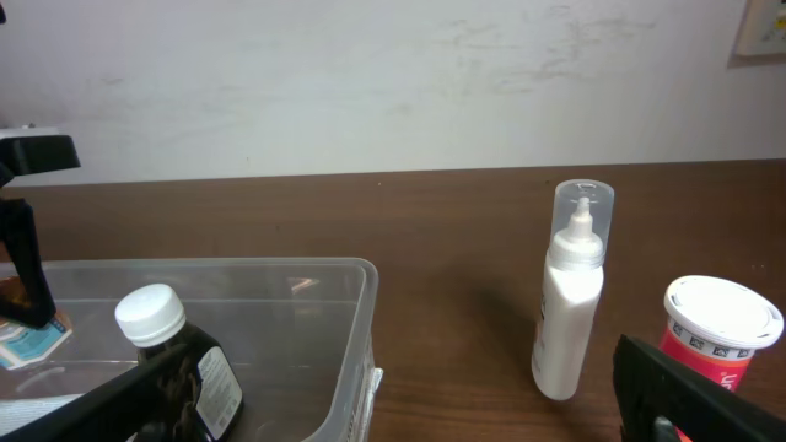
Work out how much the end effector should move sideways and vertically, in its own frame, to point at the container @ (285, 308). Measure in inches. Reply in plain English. The alignment correction needed for the container @ (285, 308) in gripper coordinates is 3.3 inches to the left and 4.8 inches down.
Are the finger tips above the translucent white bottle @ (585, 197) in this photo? No.
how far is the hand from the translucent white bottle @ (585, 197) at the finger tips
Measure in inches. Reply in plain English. The fingertips are 6.7 inches from the translucent white bottle @ (585, 197).
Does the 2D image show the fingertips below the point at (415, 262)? Yes.
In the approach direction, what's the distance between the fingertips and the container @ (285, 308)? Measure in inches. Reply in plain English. Close to 7.2 inches.
